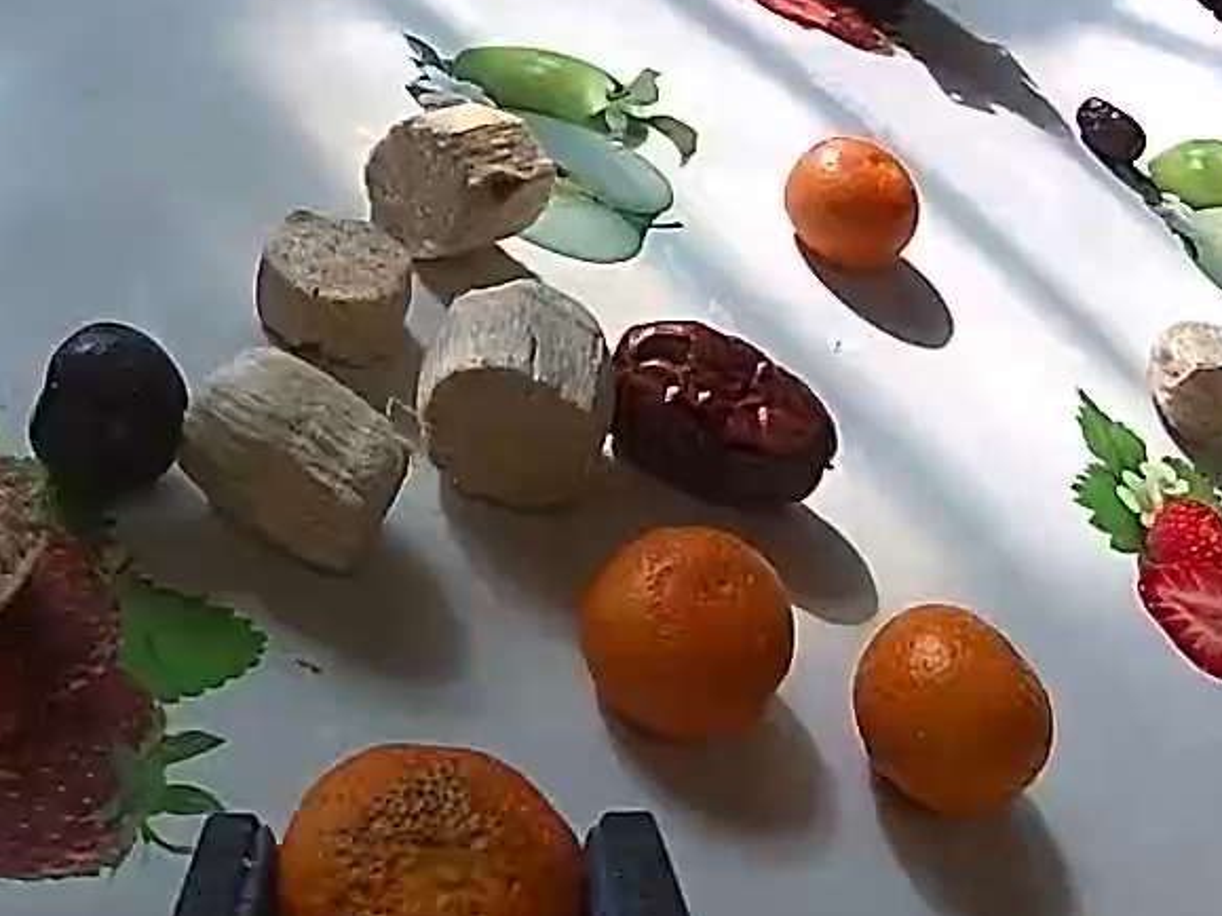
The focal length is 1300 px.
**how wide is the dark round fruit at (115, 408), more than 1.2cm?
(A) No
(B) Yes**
(B) Yes

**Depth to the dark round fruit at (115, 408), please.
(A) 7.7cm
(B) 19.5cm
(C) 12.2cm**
(B) 19.5cm

